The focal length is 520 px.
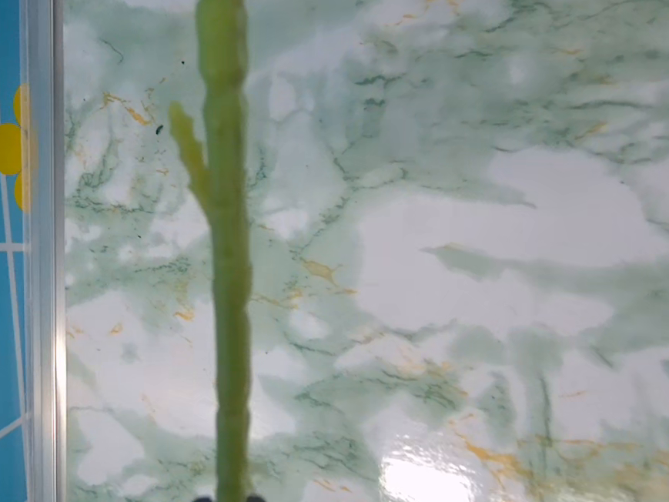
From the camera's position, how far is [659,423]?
0.574 ft

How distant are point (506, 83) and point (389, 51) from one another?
1.41 inches

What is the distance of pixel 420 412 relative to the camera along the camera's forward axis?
19.0 centimetres

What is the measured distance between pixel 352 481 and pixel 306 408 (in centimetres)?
2.9

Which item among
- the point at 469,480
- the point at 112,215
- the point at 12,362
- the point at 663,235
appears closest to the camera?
the point at 663,235

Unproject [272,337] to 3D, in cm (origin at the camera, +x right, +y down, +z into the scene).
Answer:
(-2.5, 3.1, 20.0)

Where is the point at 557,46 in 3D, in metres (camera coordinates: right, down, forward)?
(0.061, -0.055, 0.166)

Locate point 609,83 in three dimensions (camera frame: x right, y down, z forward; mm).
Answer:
(74, -44, 164)

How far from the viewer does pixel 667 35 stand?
0.16 metres

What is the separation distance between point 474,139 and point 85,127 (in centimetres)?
15.5

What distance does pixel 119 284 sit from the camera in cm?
21.5

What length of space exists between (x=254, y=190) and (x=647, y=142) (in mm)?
118

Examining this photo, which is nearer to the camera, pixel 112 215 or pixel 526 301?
pixel 526 301

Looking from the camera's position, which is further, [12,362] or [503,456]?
[12,362]

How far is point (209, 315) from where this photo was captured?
8.11 inches

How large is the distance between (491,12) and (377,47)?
0.03 meters

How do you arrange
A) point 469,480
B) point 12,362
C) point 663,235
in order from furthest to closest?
1. point 12,362
2. point 469,480
3. point 663,235

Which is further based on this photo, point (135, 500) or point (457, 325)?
point (135, 500)

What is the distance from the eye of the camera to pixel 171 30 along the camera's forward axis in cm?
19.2

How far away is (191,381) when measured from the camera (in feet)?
0.70

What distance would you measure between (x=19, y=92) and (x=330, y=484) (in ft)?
0.82

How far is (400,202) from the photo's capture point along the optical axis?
18.2 cm

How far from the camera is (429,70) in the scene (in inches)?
6.84
